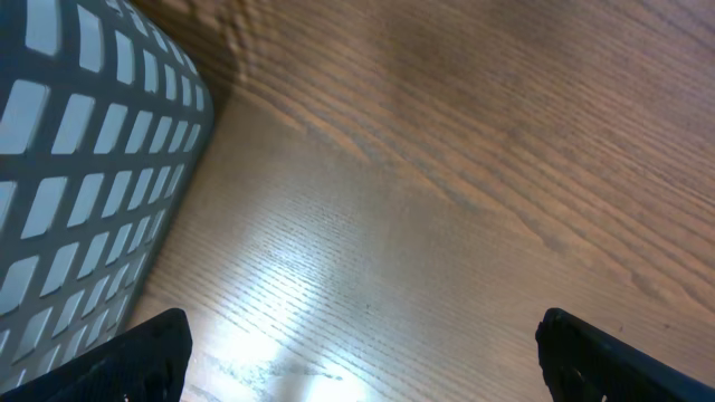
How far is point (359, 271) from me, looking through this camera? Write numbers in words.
thirty-one centimetres
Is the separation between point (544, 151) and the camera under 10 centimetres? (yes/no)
no
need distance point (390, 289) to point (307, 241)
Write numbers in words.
eight centimetres
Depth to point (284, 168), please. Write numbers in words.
thirty-one centimetres
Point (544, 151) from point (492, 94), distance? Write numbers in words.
six centimetres
